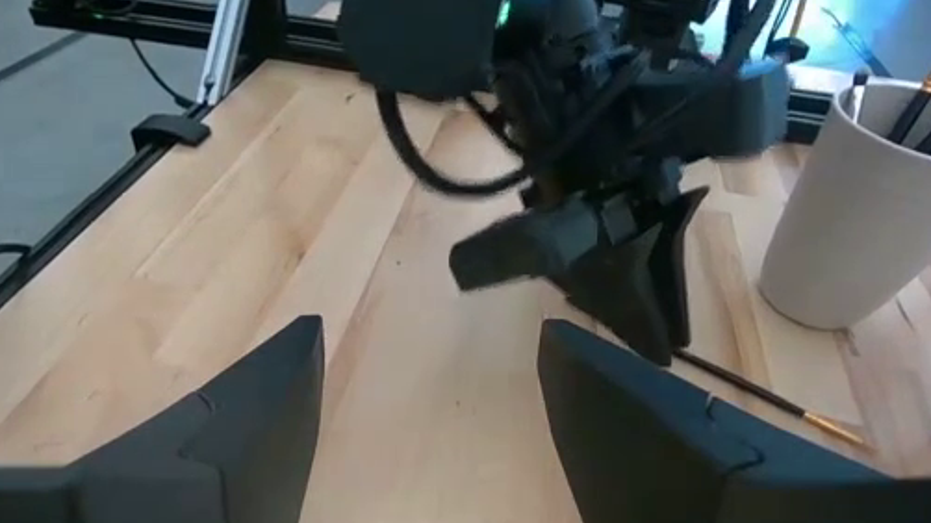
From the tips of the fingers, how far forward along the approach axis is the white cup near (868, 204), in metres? Something like 0.190 metres.
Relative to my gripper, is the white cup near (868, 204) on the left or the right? right
